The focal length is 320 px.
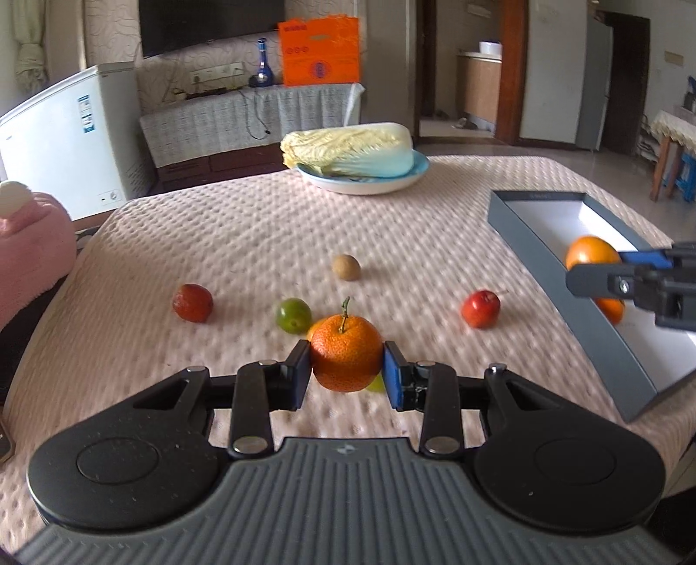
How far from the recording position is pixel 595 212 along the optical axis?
1.137 ft

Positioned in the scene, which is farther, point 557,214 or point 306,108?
point 306,108

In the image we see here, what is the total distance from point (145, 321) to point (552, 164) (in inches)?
30.73

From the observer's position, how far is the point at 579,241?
152 millimetres

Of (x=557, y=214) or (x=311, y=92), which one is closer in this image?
(x=557, y=214)

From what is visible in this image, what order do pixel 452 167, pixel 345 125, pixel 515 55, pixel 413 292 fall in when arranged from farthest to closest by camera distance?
pixel 515 55 → pixel 345 125 → pixel 452 167 → pixel 413 292

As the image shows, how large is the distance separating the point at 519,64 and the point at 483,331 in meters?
2.685

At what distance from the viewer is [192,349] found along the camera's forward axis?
0.761 feet

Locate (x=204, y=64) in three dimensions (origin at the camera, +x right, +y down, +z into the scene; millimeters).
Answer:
(-885, -1293, 1567)

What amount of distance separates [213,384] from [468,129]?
10.595ft

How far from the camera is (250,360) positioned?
22.3cm

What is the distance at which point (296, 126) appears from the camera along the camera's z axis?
1589mm

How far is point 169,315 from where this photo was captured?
260mm

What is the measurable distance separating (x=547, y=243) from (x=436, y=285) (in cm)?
16.5

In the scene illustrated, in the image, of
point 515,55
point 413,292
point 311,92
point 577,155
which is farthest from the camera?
point 577,155

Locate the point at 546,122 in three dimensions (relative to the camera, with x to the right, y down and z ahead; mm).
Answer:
(1770, -1333, 2270)

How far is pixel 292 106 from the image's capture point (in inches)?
59.61

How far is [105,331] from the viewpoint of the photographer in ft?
0.786

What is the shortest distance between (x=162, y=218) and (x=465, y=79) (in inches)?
137.27

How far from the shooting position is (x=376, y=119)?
2019 millimetres

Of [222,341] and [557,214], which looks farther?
[557,214]

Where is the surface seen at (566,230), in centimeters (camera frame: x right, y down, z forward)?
(28.7, -5.4, 35.2)

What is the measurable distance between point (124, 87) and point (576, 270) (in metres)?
2.023
